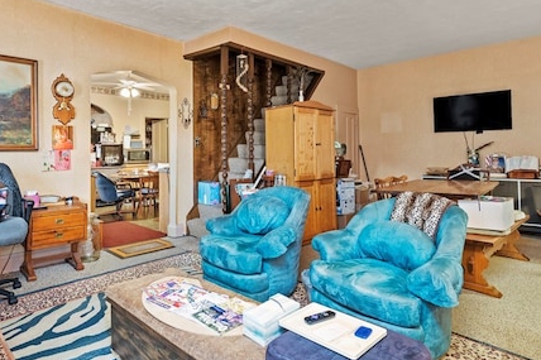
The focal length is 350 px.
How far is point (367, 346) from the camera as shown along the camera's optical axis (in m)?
1.29

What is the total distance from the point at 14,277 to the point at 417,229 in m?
3.66

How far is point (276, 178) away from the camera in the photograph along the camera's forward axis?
14.4ft

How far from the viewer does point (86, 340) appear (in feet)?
7.35

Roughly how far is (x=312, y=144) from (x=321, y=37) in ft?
5.55

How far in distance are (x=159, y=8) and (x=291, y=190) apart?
255 centimetres

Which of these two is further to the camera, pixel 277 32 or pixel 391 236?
pixel 277 32

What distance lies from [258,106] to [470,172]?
3.45 meters

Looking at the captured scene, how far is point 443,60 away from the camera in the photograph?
633 cm

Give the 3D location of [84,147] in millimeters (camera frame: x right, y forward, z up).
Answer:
(-2202, 3928, 389)

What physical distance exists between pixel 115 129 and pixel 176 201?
4789 mm

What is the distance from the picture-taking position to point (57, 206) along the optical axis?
3.47 m

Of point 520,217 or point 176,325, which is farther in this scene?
point 520,217

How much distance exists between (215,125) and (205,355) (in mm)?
4378

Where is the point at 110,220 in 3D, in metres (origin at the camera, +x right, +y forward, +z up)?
(-3.00, 6.34, -0.75)

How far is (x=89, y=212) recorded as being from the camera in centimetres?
400

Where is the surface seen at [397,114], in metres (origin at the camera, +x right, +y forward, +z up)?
(2.37, 6.94, 1.27)

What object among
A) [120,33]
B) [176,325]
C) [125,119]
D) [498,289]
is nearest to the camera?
[176,325]

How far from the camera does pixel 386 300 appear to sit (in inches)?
78.7

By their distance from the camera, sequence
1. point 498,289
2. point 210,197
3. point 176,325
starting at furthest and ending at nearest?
point 210,197 > point 498,289 > point 176,325

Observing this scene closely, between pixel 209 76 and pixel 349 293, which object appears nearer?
pixel 349 293

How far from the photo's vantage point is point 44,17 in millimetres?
3529

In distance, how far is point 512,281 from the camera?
357cm
